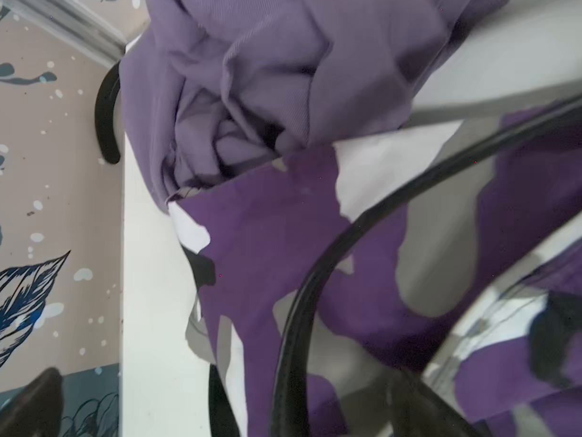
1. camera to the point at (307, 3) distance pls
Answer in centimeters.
20.1cm.
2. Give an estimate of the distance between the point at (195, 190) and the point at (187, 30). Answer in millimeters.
128mm.
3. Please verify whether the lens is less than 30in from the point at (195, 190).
Yes.
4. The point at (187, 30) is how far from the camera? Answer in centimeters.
24.9cm.
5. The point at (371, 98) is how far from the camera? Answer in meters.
0.201m.
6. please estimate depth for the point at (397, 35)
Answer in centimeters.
20.9cm.
